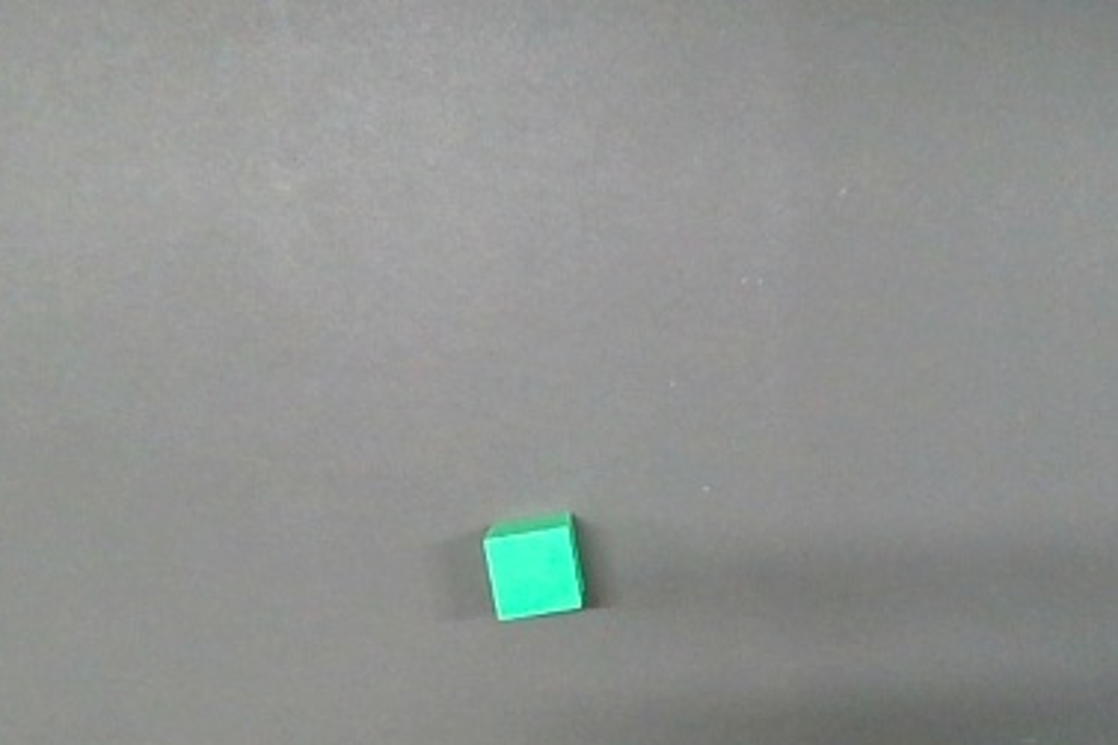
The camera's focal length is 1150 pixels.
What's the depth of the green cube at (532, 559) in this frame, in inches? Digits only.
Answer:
19
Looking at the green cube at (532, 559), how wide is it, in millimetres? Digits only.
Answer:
38
